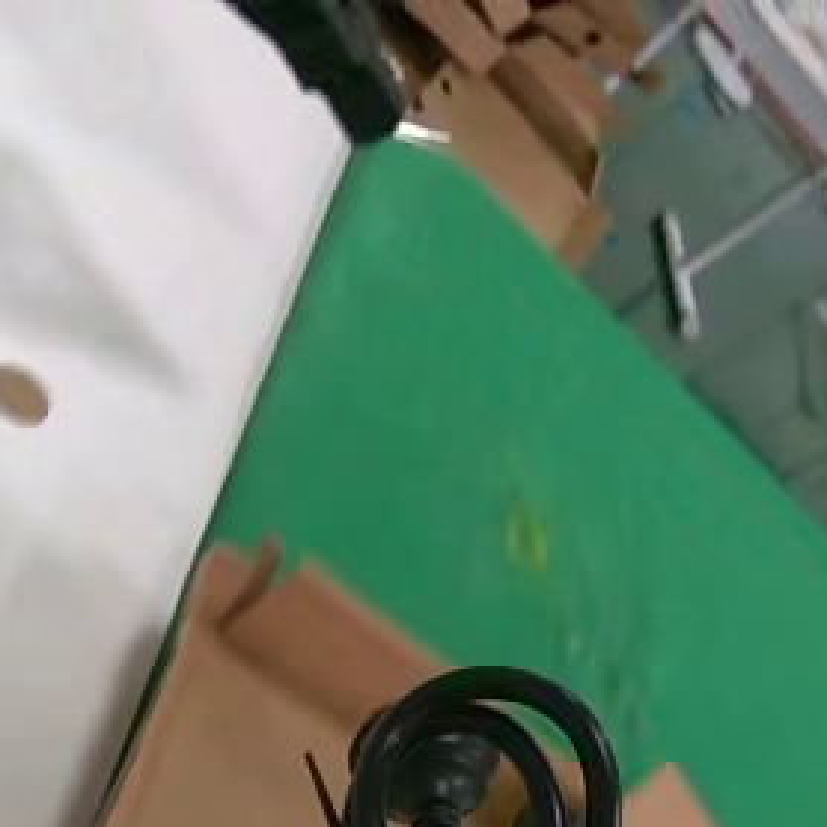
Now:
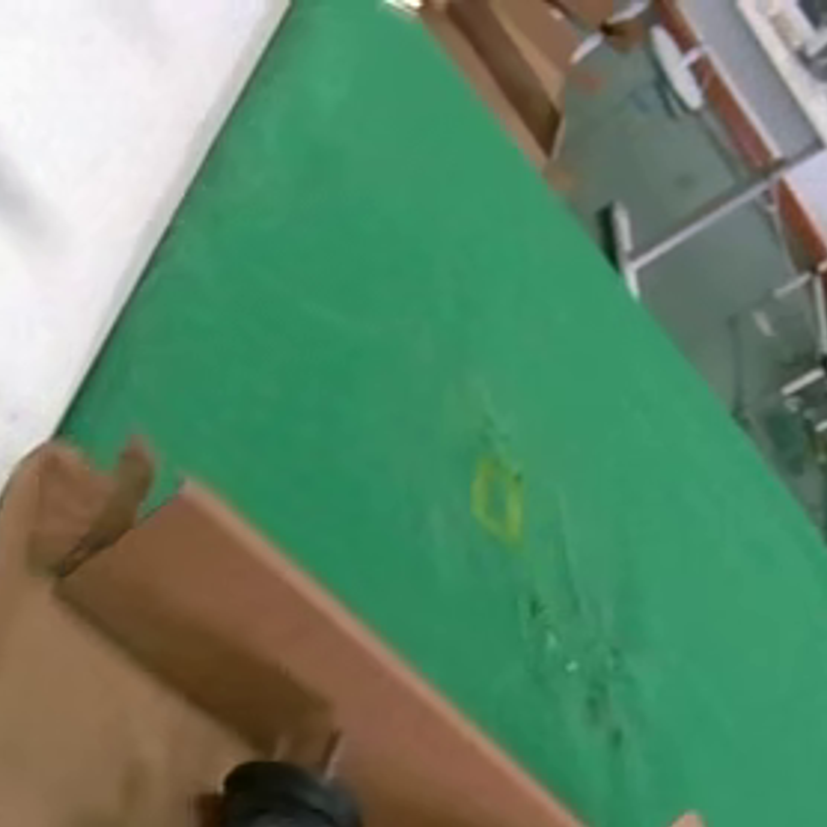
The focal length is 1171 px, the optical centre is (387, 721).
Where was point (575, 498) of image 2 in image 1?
[593, 529]
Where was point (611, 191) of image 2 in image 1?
[661, 200]
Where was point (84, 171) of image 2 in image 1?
[211, 337]
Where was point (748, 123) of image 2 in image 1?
[795, 120]
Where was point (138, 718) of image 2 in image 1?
[276, 715]
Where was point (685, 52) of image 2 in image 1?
[730, 52]
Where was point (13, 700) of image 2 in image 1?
[200, 706]
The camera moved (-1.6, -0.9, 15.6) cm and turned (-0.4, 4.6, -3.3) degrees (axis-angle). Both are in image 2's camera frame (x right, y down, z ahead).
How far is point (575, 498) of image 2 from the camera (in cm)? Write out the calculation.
Match in image 1: (593, 529)
Lens distortion: small
Without the rotation = (593, 529) rotated by (0.4, -4.6, 3.3) degrees = (508, 532)
Disparity in x = 508 - 575 = -67 px
Pixels from centre = 508 - 387 = 121 px
Depth = (focal length * move right - pixels from centre * move ahead) / disparity = (1171 * (-1.6) - 121 * 15.6) / (-67) = (-1873.6 - 1887.6) / (-67) = -3761.2 / (-67) = 56.1 cm
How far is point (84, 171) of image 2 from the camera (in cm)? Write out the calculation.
Match in image 1: (211, 337)
Lens distortion: small
Without the rotation = (211, 337) rotated by (0.4, -4.6, 3.3) degrees = (136, 310)
Disparity in y = 310 - 171 = 139 px
Pixels from centre = 310 - 721 = -411 px
Depth = (focal length * move down - pixels from centre * move ahead) / disparity = (1171 * (-0.9) - (-411) * 15.6) / 139 = (-1053.9 - (-6411.6)) / 139 = 5357.7 / 139 = 38.5 cm
